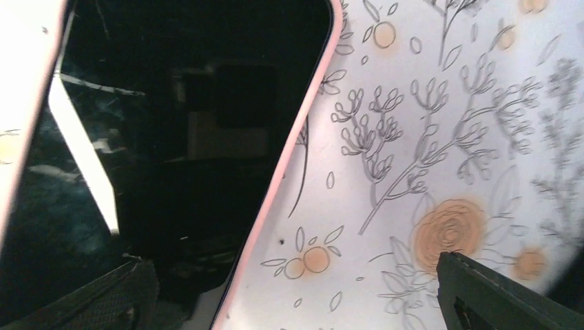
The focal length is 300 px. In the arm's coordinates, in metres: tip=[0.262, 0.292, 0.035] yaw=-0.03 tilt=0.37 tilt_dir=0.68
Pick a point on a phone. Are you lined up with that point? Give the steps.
Phone: pixel (187, 77)
Spot straight below the gripper: (281, 238)
Error right in the image: about -0.032 m
Error up in the image: about 0.062 m
Image right, in the arm's axes = (cos(yaw), sin(yaw)) = (cos(-0.03), sin(-0.03)) = (1.000, -0.030)
Image up, in the arm's axes = (-sin(yaw), cos(yaw)) = (0.030, 1.000)
Move = error right * image right + error up * image up = -0.032 * (1.000, -0.030) + 0.062 * (0.030, 1.000) = (-0.030, 0.063) m
Goal = tip + move = (0.262, 0.292) + (-0.030, 0.063) = (0.232, 0.355) m
Length of the move = sqrt((-0.030)^2 + 0.063^2) = 0.070 m
Lined up (within 0.02 m)? 0.070 >= 0.02, so no
